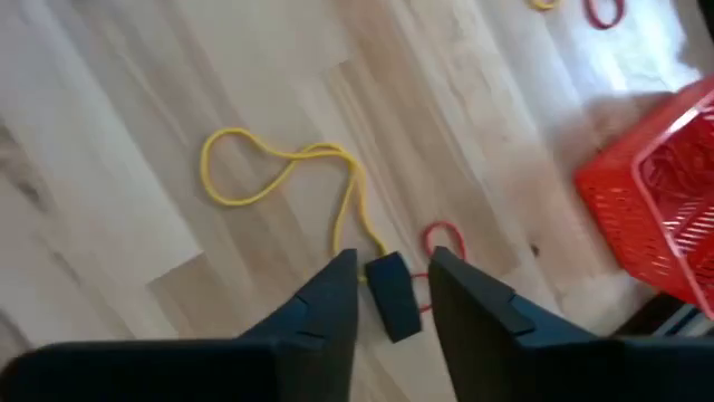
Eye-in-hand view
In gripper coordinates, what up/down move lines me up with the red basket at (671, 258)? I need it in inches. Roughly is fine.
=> 2 inches down
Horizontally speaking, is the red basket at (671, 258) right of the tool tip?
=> yes
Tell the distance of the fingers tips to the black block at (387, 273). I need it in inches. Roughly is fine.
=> approximately 4 inches
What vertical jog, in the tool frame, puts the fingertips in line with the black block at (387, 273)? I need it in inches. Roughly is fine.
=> 2 inches down
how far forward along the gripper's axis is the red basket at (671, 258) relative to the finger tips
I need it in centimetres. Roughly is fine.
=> approximately 9 centimetres
